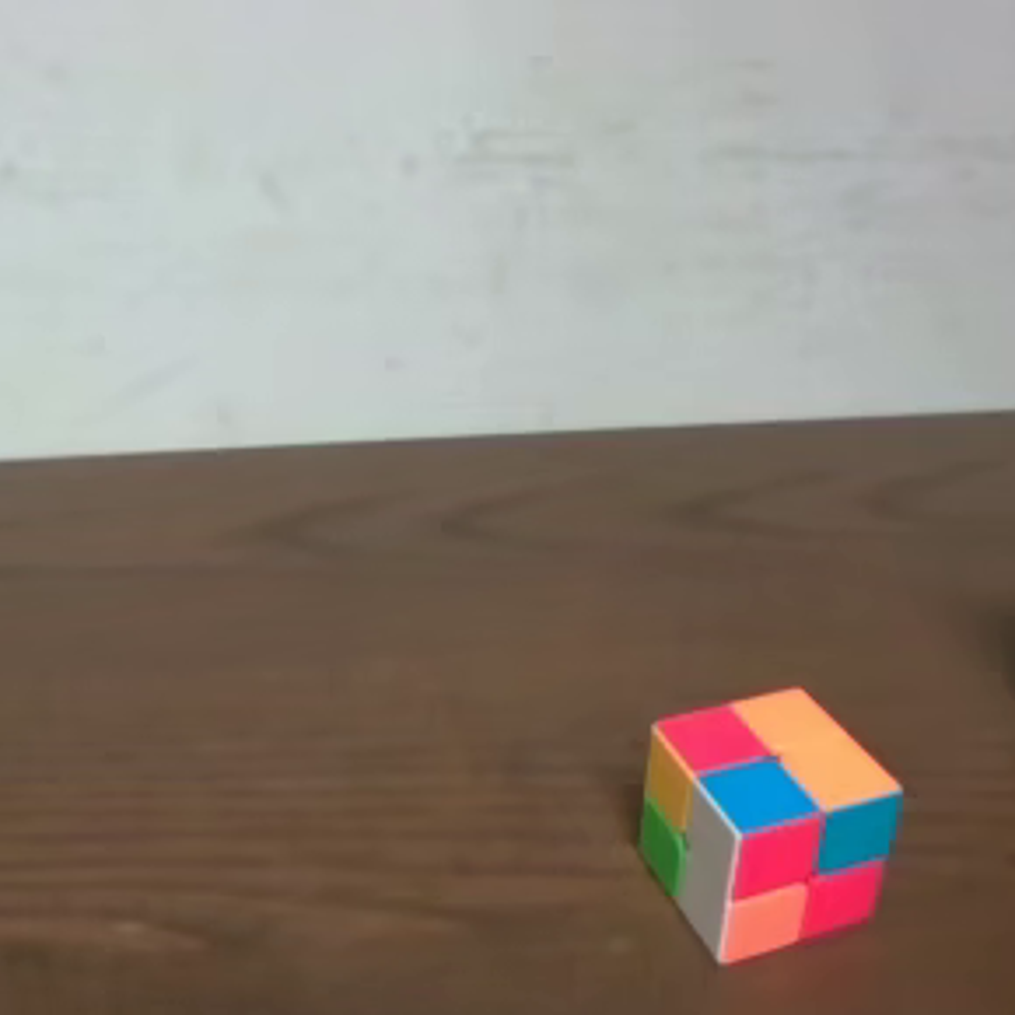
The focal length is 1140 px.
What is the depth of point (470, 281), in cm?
57.0
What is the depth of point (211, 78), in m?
0.513
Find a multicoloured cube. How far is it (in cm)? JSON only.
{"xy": [771, 803], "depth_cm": 29.1}
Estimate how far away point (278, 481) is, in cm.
57.7
